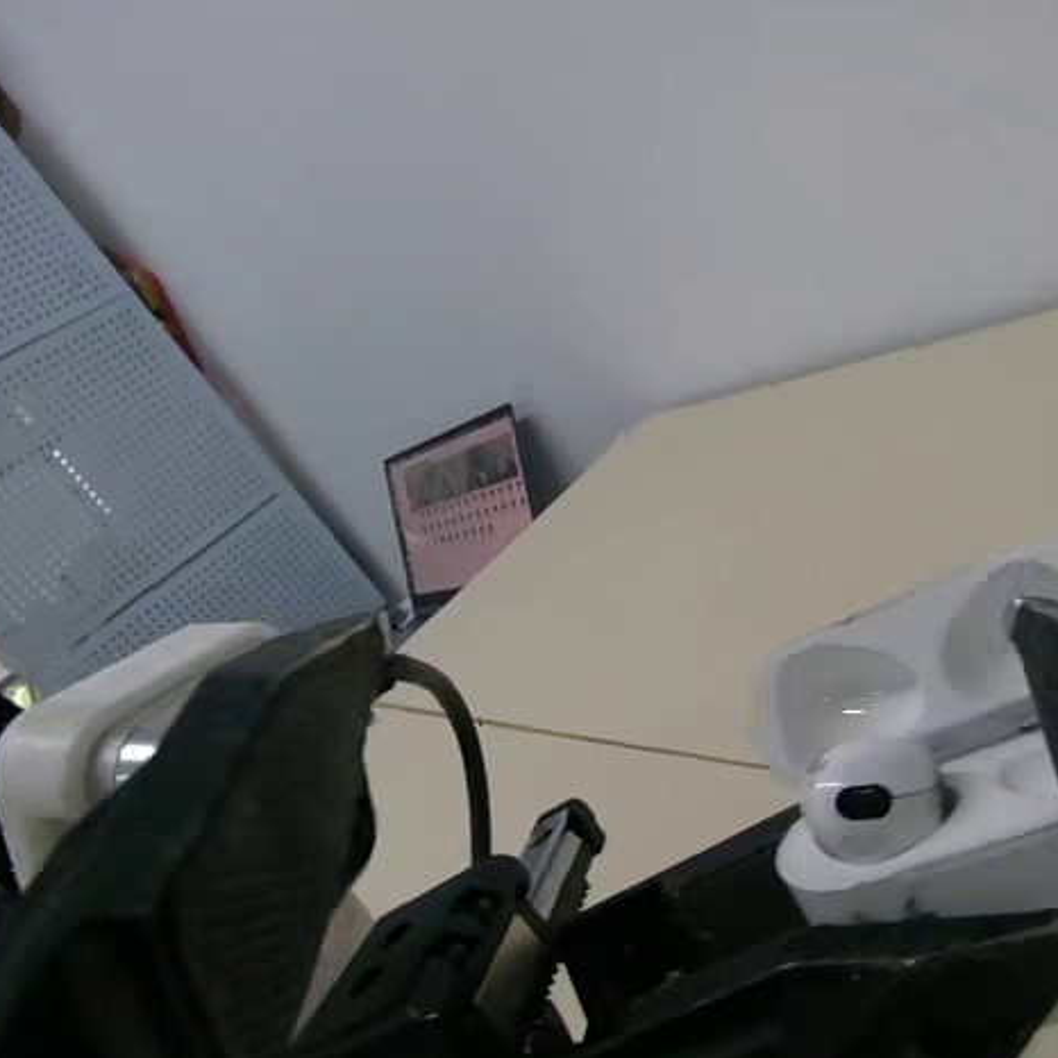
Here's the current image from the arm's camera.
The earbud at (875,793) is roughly 2 centimeters across.
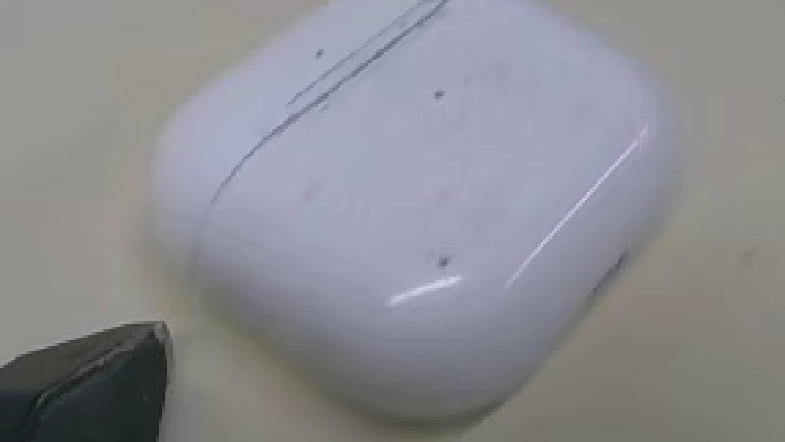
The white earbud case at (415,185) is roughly 4 centimeters across.
